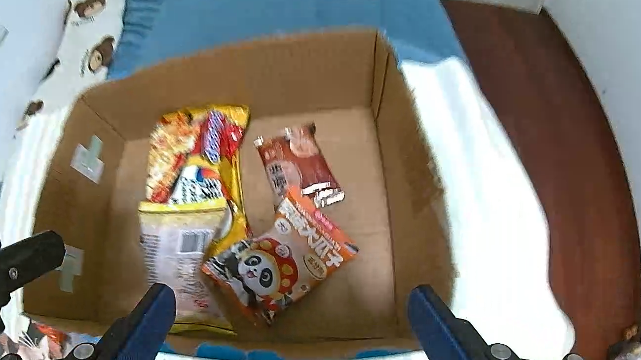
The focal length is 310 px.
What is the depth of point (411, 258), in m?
0.21
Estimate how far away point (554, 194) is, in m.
0.91
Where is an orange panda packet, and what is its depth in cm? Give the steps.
Position in the image: (269, 271)
Opposite edges: (236, 297), (327, 217)
Apparent size = √((327 - 236)² + (297 - 217)²) = 121 px
Real size ≈ 10.4 cm
Depth = focal length · real size / apparent size = 310 · 10.4 / 121 = 26.6 cm
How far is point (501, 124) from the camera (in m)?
1.04
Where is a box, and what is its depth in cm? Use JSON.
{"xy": [343, 82], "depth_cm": 29.0}
